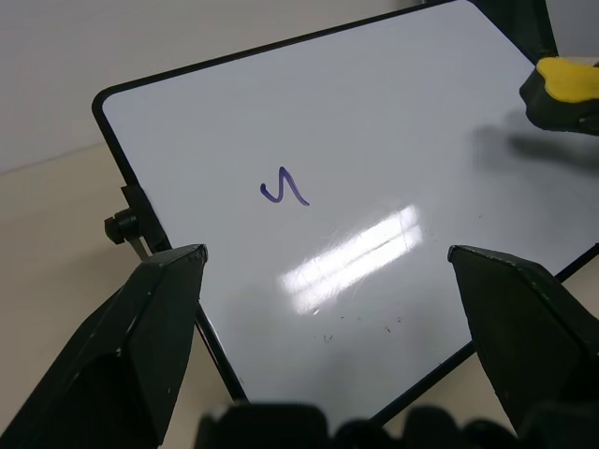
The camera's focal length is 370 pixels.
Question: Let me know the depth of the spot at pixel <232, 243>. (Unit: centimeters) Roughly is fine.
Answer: 17 centimeters

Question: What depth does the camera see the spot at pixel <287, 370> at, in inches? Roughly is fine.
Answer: 6 inches

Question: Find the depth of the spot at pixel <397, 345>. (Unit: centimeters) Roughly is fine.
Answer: 16 centimeters

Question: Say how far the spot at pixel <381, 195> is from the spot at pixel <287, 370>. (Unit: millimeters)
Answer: 97 millimeters

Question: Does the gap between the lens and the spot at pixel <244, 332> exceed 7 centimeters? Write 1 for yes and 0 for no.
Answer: 1

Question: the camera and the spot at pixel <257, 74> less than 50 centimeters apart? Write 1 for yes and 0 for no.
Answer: 1

